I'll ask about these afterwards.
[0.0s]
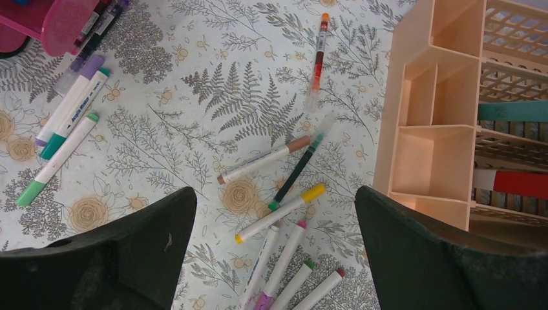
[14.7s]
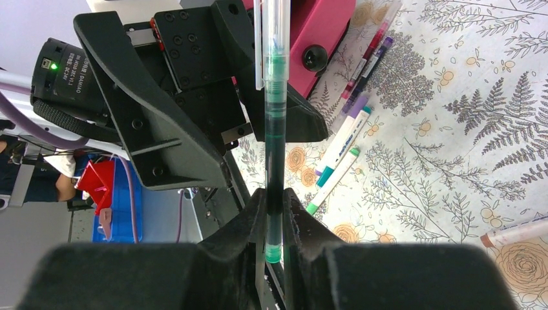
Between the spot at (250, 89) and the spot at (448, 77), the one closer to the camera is the spot at (250, 89).
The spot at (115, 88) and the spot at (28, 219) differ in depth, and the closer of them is the spot at (115, 88).
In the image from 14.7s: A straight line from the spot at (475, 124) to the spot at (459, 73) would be six centimetres long.
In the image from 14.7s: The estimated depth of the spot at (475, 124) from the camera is twenty-seven centimetres.
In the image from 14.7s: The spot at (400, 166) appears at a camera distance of thirty-two centimetres.
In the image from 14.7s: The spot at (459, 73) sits thirty centimetres from the camera.
